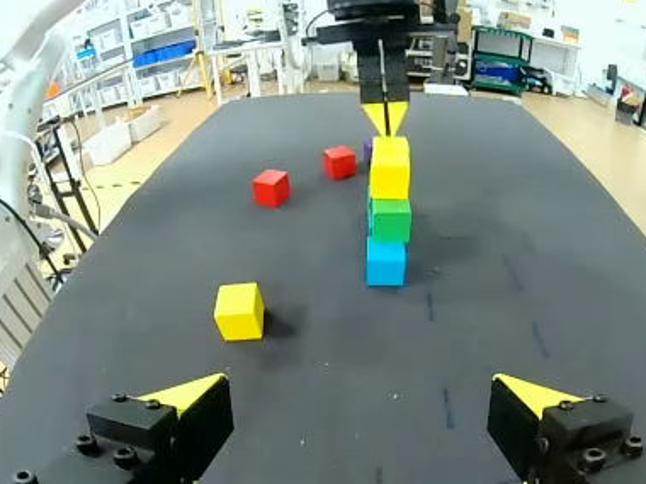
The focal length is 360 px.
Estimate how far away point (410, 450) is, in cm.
19.1
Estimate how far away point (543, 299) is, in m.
0.284
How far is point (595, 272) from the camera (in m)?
0.309
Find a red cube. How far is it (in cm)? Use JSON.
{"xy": [272, 182], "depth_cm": 37.4}
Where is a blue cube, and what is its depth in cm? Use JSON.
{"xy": [386, 258], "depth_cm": 28.1}
